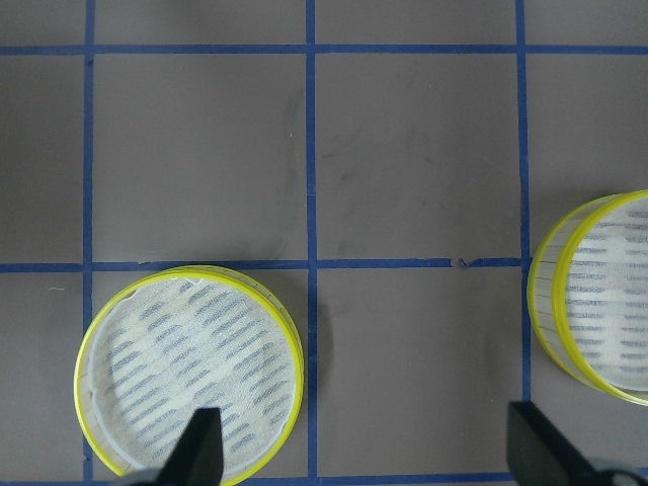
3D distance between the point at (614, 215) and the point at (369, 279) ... 0.271 m
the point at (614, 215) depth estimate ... 0.499 m
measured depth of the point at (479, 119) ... 0.523 m
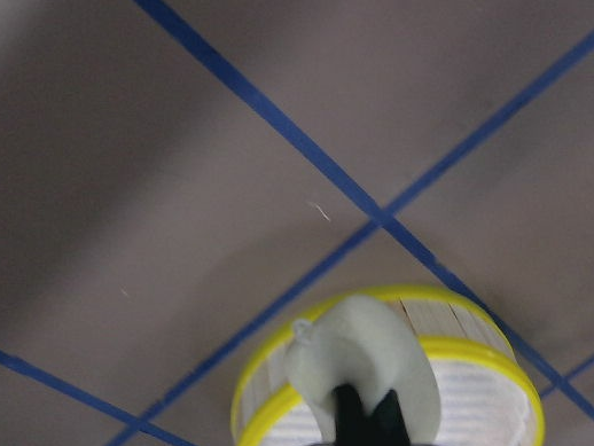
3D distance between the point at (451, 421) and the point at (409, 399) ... 0.270 m
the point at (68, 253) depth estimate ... 0.321 m
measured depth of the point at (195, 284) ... 0.342 m
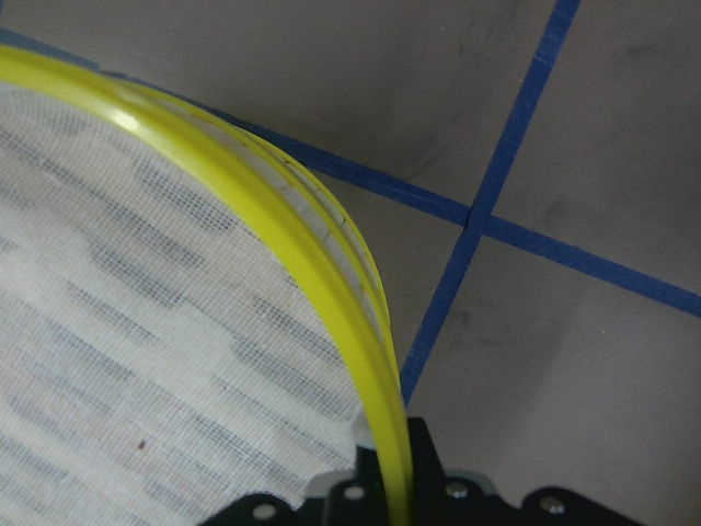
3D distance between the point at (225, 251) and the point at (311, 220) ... 0.031 m
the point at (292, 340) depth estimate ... 0.141 m
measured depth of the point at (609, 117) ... 0.232 m
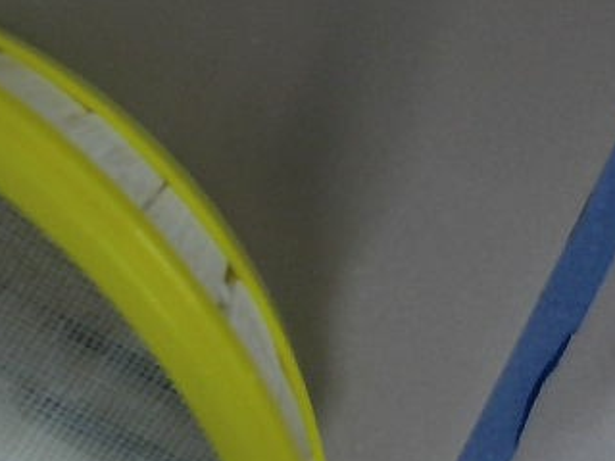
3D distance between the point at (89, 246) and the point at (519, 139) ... 0.090 m
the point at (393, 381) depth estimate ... 0.175 m
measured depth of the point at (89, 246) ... 0.110 m
